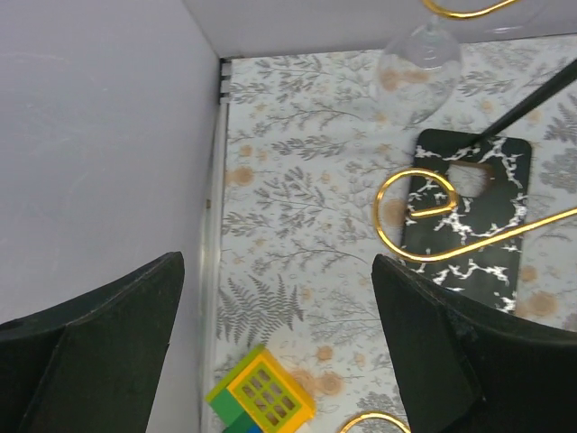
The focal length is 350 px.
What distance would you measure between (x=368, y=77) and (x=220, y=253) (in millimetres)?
333

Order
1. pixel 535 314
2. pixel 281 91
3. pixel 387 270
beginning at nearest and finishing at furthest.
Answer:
pixel 387 270
pixel 535 314
pixel 281 91

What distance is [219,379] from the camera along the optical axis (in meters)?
0.49

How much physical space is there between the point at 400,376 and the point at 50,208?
26.2 centimetres

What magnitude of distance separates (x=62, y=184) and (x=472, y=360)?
0.29 metres

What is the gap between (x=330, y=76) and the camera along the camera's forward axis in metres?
0.52

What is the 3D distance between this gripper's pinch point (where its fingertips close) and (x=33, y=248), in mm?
199

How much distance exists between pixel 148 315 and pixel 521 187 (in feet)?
1.56

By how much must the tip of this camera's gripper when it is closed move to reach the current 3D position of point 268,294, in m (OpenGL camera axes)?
(-0.017, -0.086, -0.343)

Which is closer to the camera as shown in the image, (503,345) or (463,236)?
(503,345)

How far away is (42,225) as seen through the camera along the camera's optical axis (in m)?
0.25

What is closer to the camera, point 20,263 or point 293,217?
point 20,263

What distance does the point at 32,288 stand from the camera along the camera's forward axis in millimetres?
247

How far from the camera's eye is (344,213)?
48.8 cm

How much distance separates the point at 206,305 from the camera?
0.51 m

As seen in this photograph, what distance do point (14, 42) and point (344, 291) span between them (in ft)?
1.36

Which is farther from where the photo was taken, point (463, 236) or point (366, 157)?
point (366, 157)

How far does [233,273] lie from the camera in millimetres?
505

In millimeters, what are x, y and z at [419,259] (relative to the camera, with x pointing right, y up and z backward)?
(173, -50, -442)

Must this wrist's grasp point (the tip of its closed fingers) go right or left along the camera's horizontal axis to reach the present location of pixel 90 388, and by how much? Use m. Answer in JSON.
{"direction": "left", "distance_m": 0.041}

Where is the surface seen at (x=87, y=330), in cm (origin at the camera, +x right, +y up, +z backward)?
(-4.2, -2.4, -7.5)

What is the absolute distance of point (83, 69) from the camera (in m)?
0.28

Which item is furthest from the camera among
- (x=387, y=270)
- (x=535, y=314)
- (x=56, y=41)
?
(x=535, y=314)

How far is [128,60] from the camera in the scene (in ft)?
1.12

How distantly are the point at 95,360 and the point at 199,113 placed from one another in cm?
47.1

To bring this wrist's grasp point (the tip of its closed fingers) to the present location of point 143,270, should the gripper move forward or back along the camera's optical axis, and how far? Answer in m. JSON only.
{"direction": "back", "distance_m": 0.030}

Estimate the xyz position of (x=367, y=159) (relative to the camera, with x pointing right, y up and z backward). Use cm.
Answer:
(12.0, 8.4, -49.3)
